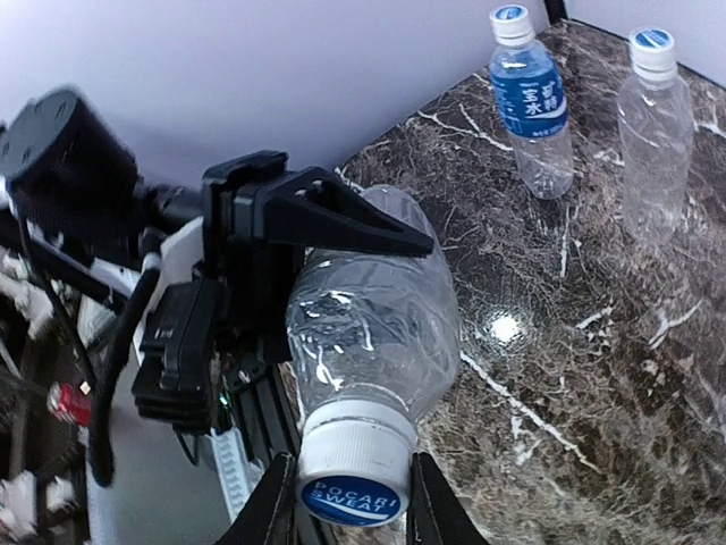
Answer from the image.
Q: Before grasping the blue-labelled bottle at pixel (523, 68), does the gripper need to go left? True or false?
A: false
Q: What's the straight-line gap from fingertip to the glossy blue label at pixel (344, 500)? Measure in centimeters.
A: I estimate 1.1 centimeters.
Q: wrist cam says up or down from the gripper's centerline for the blue-labelled bottle at pixel (523, 68)?
A: Direction: up.
Q: fingers to the white cap at pixel (359, 443) how far
Measure in centimeters.
A: Approximately 1.4 centimeters.
Q: What is the depth value of the blue-labelled bottle at pixel (523, 68)? Measure in centimeters.
A: Close to 26.4 centimeters.
